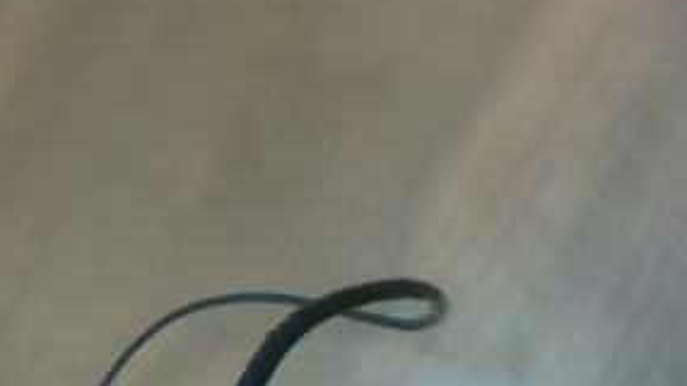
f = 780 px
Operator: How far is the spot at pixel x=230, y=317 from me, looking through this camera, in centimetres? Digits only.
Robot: 33.8
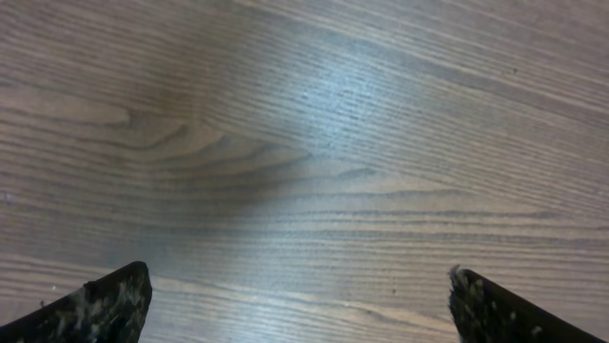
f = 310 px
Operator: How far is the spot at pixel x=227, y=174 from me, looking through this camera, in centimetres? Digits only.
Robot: 23.3
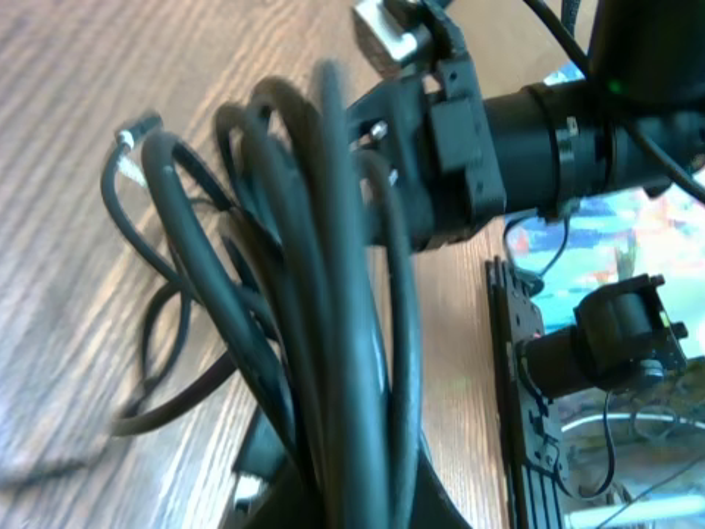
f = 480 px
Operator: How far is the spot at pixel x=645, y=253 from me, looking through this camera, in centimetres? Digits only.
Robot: 110.9
